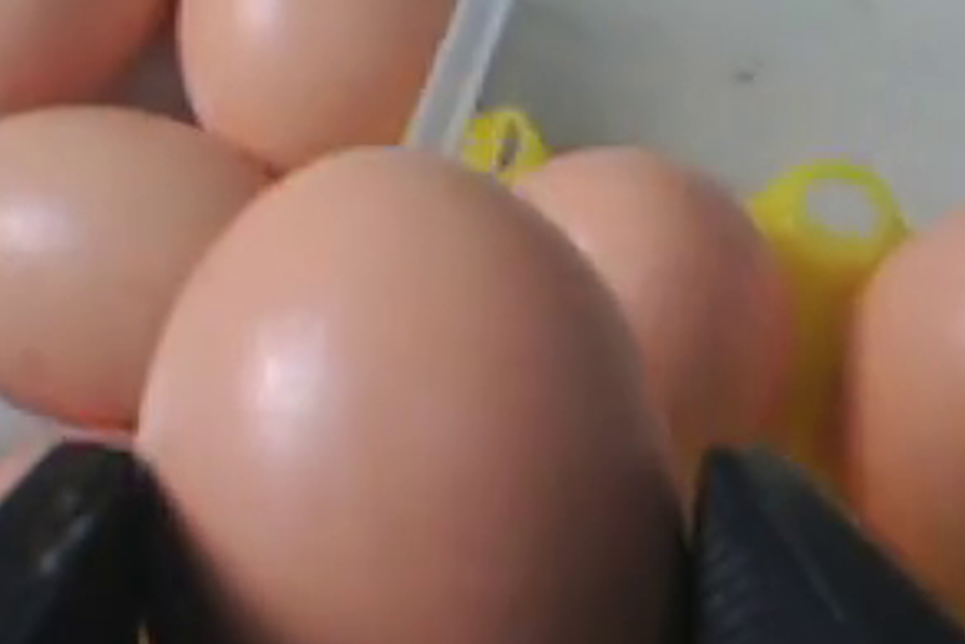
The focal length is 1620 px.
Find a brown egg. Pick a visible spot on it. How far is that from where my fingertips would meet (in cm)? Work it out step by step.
Where the fingertips would meet: at (424, 560), depth: about 12.0 cm
Brown egg: at (418, 629), depth: about 10.5 cm
Forward = object depth - fingertip depth = 10.5 - 12.0 = -1.5 cm
Right of the fingertips: about 0.0 cm
Down from the fingertips: about 0.0 cm
Straight-line distance = sqrt(forward^2 + right^2 + down^2) = sqrt((-1.5)^2 + 0.0^2 + 0.0^2) = 1.5 cm
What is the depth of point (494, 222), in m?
0.12
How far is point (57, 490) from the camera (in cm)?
10.5
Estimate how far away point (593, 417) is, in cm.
11.2
